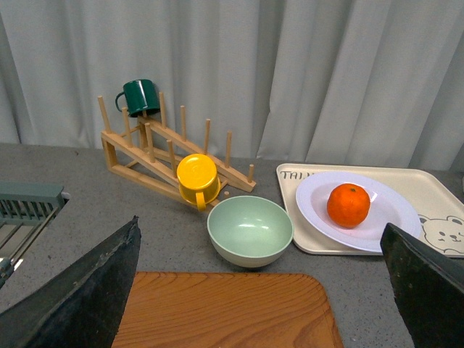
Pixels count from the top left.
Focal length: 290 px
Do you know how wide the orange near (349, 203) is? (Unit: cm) ~6.9 centimetres.
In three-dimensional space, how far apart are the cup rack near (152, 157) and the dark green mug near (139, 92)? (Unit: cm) ~16.6 centimetres.
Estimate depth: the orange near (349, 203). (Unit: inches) ~19.7 inches.
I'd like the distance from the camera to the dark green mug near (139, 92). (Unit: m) ~0.633 metres.
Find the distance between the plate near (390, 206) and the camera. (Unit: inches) ~23.3 inches.
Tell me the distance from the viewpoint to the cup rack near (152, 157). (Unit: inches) ~22.6 inches.
